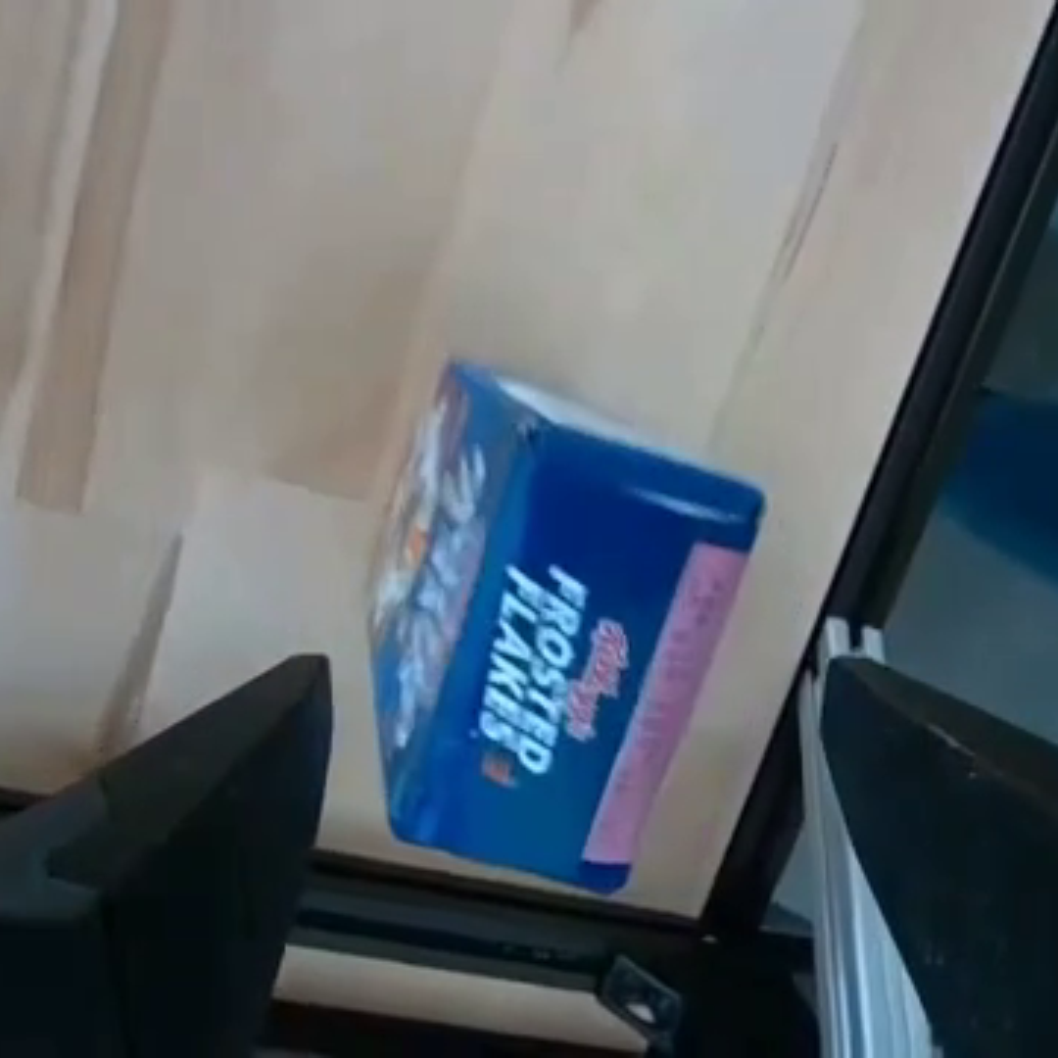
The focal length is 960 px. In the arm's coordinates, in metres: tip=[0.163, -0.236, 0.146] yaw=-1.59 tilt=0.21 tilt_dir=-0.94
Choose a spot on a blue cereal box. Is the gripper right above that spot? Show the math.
Blue cereal box: at (565, 545)
Spot straight below the gripper: (529, 612)
Offset right in the image ~ 0.005 m
Offset up in the image ~ 0.010 m
Image right, in the arm's axes = (cos(yaw), sin(yaw)) = (cos(-1.59), sin(-1.59)) = (-0.019, -1.000)
Image up, in the arm's axes = (-sin(yaw), cos(yaw)) = (1.000, -0.019)
Move = offset right * image right + offset up * image up = 0.005 * (-0.019, -1.000) + 0.010 * (1.000, -0.019) = (0.010, -0.005) m
Goal = tip + move = (0.163, -0.236) + (0.010, -0.005) = (0.173, -0.241) m
Distance to move = sqrt(0.010**2 + (-0.005)**2) = 0.011 m
Lined up (within 0.02 m)? 0.011 < 0.02, so yes
